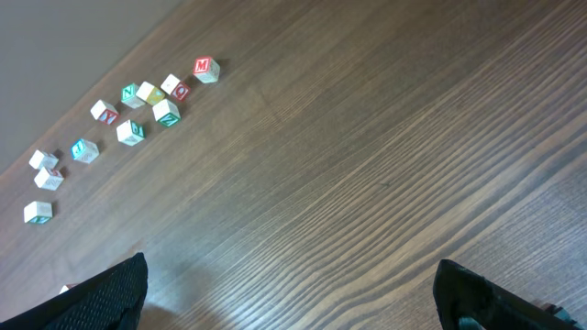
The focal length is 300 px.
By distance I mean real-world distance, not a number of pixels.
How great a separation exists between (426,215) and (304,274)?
162mm

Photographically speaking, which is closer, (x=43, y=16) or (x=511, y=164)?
(x=511, y=164)

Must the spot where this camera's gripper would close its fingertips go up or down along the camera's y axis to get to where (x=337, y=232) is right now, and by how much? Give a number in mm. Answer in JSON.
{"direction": "down", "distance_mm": 51}

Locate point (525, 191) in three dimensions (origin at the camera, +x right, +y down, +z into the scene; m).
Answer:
(0.254, 0.030, 0.320)

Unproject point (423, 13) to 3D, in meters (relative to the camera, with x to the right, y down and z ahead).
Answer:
(0.188, -0.214, 0.419)

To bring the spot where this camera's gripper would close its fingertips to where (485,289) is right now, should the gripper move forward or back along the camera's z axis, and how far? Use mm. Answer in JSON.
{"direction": "back", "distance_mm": 23}

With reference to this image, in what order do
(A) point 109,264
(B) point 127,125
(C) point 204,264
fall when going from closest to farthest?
1. (C) point 204,264
2. (A) point 109,264
3. (B) point 127,125

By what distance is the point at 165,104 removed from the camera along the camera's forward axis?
489mm

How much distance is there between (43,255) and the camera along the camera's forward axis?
52.1cm

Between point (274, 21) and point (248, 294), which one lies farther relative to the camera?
point (274, 21)

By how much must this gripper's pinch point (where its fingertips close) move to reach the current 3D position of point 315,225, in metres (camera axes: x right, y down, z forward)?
(0.033, 0.044, 0.288)

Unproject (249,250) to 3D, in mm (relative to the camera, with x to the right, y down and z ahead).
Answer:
(-56, 118, 403)

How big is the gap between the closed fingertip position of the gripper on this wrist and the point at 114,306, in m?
0.050

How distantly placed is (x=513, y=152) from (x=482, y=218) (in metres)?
0.084

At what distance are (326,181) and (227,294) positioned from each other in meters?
0.201

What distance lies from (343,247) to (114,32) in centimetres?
58.1

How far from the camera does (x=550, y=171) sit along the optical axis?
1.041ft

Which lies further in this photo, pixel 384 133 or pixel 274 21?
pixel 274 21

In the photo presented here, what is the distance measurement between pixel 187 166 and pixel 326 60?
272mm

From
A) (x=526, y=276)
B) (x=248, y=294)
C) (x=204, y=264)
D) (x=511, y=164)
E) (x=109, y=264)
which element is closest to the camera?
(x=526, y=276)

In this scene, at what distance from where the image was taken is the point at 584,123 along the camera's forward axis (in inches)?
12.59

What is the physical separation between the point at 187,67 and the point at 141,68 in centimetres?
11.2

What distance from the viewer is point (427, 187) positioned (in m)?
0.352

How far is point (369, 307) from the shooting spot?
0.337 m

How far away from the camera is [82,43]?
55.5cm

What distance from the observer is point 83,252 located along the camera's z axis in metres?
0.493

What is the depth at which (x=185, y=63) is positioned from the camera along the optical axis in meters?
0.544
